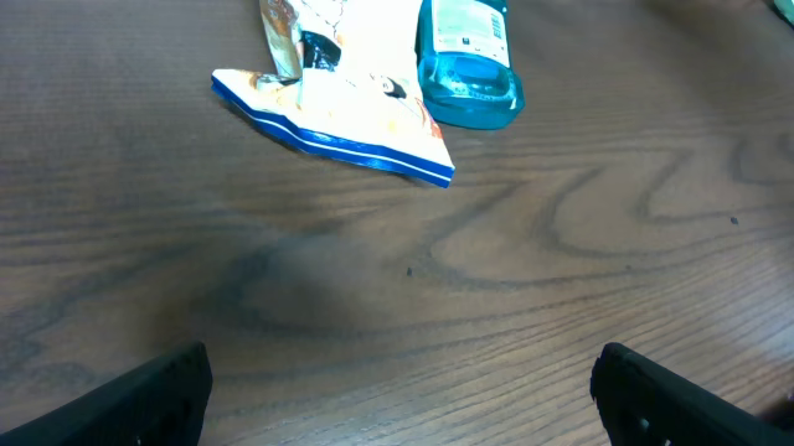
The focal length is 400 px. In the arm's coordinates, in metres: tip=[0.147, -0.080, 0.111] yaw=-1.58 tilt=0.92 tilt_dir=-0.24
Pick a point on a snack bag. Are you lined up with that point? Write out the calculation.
Snack bag: pixel (338, 105)
Spot straight below the gripper: (328, 389)
Gap right in the picture ≈ -0.012 m, ignoring height (the point only appears right of the landing spot because of the viewpoint)
Gap up in the picture ≈ 0.139 m
Picture right, in the arm's axes = (cos(yaw), sin(yaw)) = (cos(-1.58), sin(-1.58)) = (-0.009, -1.000)
Picture up, in the arm's axes = (-sin(yaw), cos(yaw)) = (1.000, -0.009)
Move = gap right × picture right + gap up × picture up = -0.012 × (-0.009, -1.000) + 0.139 × (1.000, -0.009) = (0.139, 0.011) m
Goal = tip + move = (0.147, -0.080) + (0.139, 0.011) = (0.286, -0.069) m
Length of the move = √(0.139² + 0.011²) = 0.139 m
Lined up (within 0.02 m)? 0.139 ≥ 0.02, so no
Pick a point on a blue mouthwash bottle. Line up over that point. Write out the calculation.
Blue mouthwash bottle: pixel (469, 82)
Spot straight below the gripper: (328, 389)
Gap right in the picture ≈ 0.073 m
Gap up in the picture ≈ 0.189 m
Picture right, in the arm's axes = (cos(yaw), sin(yaw)) = (cos(-1.58), sin(-1.58)) = (-0.009, -1.000)
Picture up, in the arm's axes = (-sin(yaw), cos(yaw)) = (1.000, -0.009)
Move = gap right × picture right + gap up × picture up = 0.073 × (-0.009, -1.000) + 0.189 × (1.000, -0.009) = (0.188, -0.075) m
Goal = tip + move = (0.147, -0.080) + (0.188, -0.075) = (0.335, -0.155) m
Length of the move = √(0.188² + (-0.075)²) = 0.202 m
Lined up before moving (within 0.02 m)? 0.202 ≥ 0.02, so no
